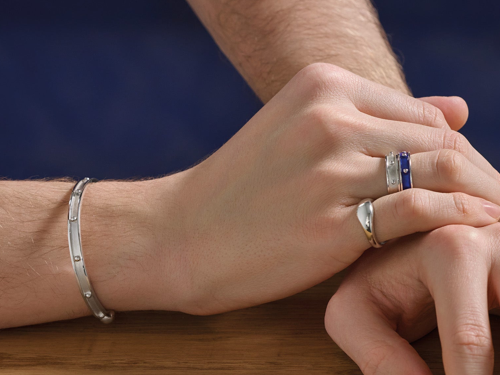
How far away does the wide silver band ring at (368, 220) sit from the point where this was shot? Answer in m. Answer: ~0.442 metres
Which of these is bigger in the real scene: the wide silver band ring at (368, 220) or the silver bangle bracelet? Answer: the silver bangle bracelet
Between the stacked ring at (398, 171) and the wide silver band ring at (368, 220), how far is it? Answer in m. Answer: ~0.028 metres
